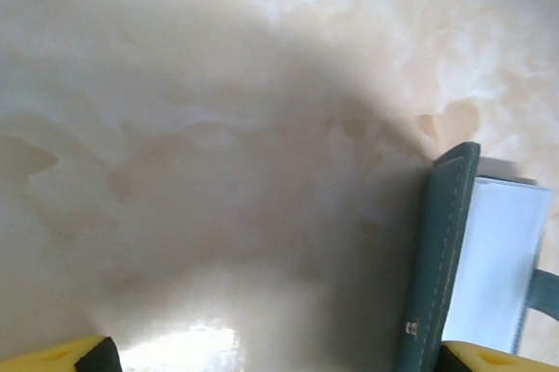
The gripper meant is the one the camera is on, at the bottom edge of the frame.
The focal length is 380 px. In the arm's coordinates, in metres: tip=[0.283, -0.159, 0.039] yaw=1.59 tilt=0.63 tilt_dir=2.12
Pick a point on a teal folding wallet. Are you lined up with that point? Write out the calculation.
Teal folding wallet: pixel (558, 297)
Where the gripper would land if it went straight down: (229, 320)
Offset right in the image ~ 0.156 m
Offset up in the image ~ -0.014 m (as if seen from straight overhead; perspective puts the point's pixel above the landing spot)
Image right, in the arm's axes = (cos(yaw), sin(yaw)) = (cos(1.59), sin(1.59)) = (-0.019, 1.000)
Image up, in the arm's axes = (-sin(yaw), cos(yaw)) = (-1.000, -0.019)
Move = offset right * image right + offset up * image up = 0.156 * (-0.019, 1.000) + (-0.014) * (-1.000, -0.019) = (0.011, 0.156) m
Goal = tip + move = (0.283, -0.159) + (0.011, 0.156) = (0.294, -0.003) m
Length of the move = sqrt(0.011**2 + 0.156**2) = 0.156 m
Lined up (within 0.02 m)? 0.156 >= 0.02, so no
